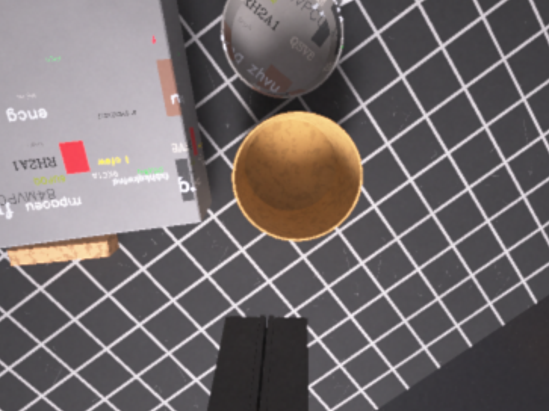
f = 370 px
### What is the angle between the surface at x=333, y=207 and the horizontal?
86 degrees

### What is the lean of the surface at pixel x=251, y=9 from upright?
89 degrees

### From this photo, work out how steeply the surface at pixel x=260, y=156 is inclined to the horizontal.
0 degrees

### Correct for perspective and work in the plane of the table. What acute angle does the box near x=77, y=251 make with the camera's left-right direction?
5 degrees

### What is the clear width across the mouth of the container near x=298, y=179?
7 centimeters

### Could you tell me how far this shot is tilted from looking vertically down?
15 degrees

